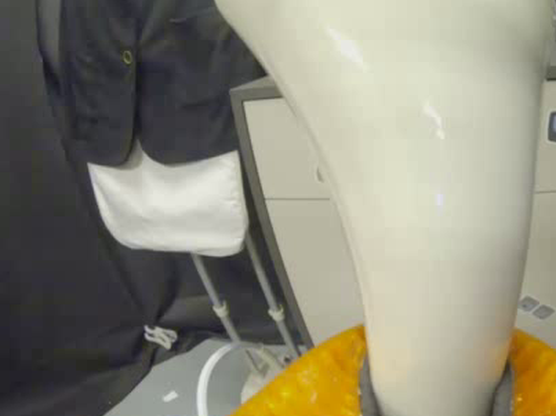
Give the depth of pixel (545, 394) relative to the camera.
8.6 cm
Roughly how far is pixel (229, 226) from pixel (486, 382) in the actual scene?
64.1 cm
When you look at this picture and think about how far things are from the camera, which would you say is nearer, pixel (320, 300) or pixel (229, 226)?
pixel (320, 300)
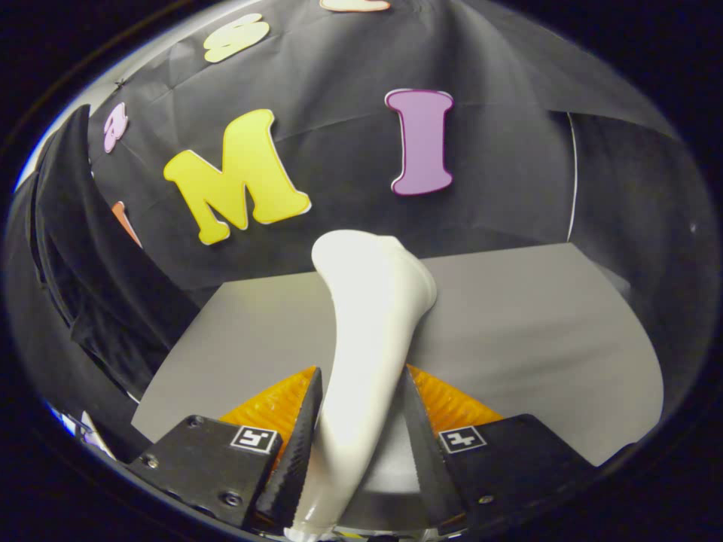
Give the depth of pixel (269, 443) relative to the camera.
6.1 cm
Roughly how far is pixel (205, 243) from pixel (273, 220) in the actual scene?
27.3 cm
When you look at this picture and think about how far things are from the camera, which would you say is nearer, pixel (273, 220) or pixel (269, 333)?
pixel (269, 333)
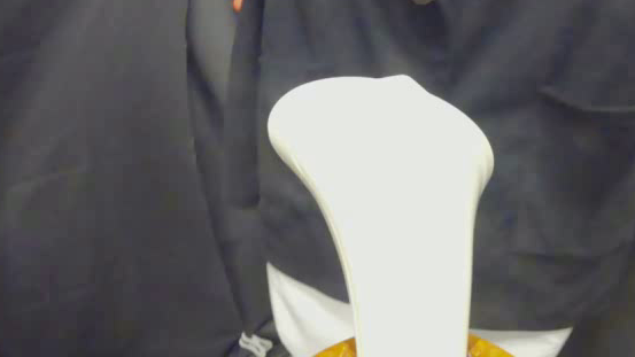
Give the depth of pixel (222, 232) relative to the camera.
113.3 cm
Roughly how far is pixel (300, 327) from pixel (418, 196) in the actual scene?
32.4 cm
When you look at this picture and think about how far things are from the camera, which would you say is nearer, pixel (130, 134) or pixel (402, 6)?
pixel (402, 6)
